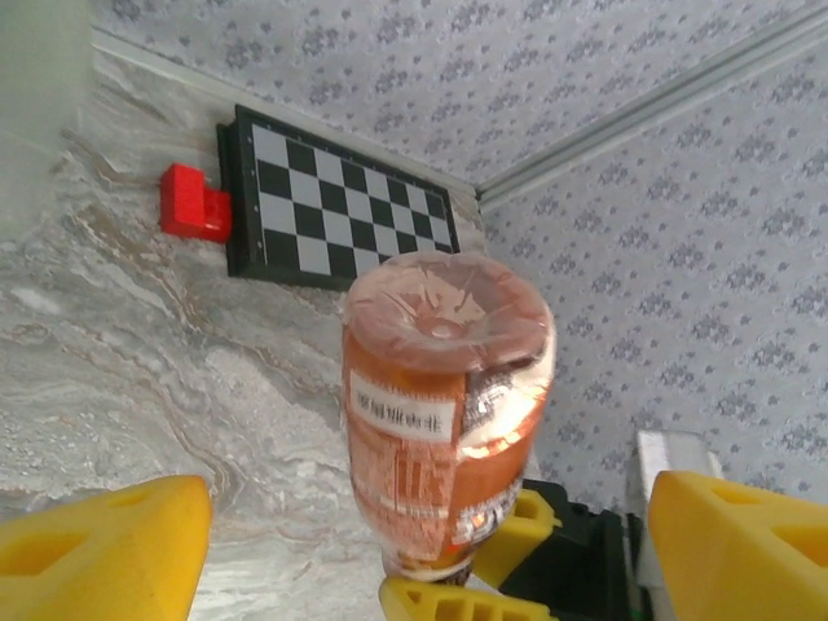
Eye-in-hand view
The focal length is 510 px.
To drag the small red block at (197,212) across to the orange-brown bottle at (449,335), does it go up or down in the image?
down
Is the orange-brown bottle at (449,335) farther from the camera than the small red block at (197,212)? Answer farther if so, closer if not.
closer
Can you tell me if the small red block at (197,212) is right or left of the orange-brown bottle at (449,335) in this shot?
left
